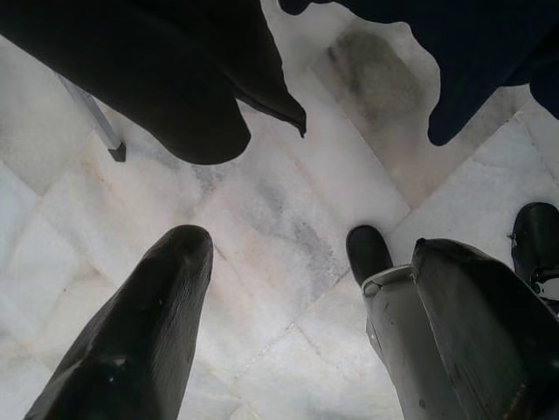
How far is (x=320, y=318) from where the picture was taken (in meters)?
0.68

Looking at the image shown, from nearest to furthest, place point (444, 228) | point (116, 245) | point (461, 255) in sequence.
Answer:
point (461, 255)
point (444, 228)
point (116, 245)

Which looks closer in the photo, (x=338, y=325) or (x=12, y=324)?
(x=338, y=325)

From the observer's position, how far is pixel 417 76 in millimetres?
624

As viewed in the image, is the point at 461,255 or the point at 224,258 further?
the point at 224,258

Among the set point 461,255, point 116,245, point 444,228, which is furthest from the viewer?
point 116,245

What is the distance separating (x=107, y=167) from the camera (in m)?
0.71

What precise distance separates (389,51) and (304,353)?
1.886 ft

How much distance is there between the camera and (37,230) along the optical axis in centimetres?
74.8

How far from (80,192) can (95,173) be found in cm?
5.3

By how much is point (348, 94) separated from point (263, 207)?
10.14 inches

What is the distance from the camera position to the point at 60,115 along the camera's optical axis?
71.9 centimetres

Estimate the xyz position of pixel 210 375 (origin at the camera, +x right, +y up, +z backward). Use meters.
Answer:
(-0.146, -0.332, -0.709)

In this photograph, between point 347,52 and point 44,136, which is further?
point 44,136

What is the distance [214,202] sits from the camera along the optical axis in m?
0.69

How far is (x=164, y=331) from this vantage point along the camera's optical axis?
0.06 meters

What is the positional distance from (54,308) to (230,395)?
41.4cm

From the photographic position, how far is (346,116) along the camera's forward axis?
644 mm

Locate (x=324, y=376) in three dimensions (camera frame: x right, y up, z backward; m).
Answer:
(0.076, -0.320, -0.681)

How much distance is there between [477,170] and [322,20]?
0.38 meters

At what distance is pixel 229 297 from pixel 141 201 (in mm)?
256

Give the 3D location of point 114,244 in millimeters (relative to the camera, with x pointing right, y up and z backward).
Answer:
(-344, -73, -724)

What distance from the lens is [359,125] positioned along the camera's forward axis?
2.105 feet
